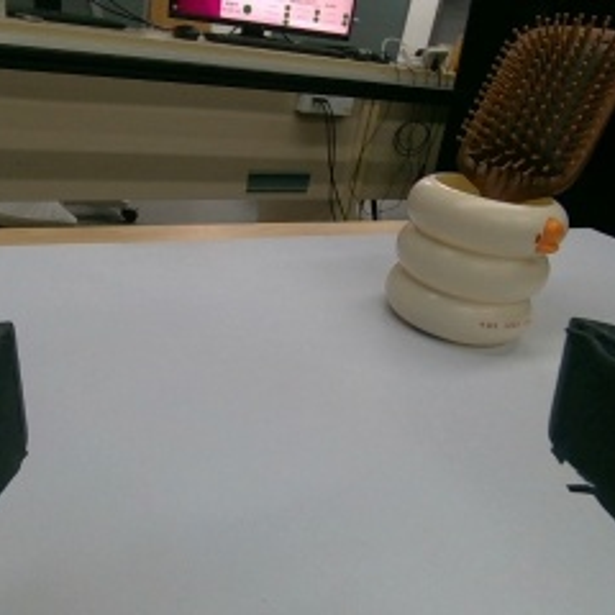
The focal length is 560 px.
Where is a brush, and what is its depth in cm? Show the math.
Pixel: (562, 70)
Endpoints: (487, 77), (601, 134)
Span in pixels = √((601 - 487)² + (134 - 77)²) = 127 px
True span ≈ 8.4 cm
Distance from the camera = focal length × true span / span in pixels = 560 × 8.4 / 127 = 37.0 cm
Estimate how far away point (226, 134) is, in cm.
155.1
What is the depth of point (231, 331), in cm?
35.9
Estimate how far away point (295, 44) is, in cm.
174.9
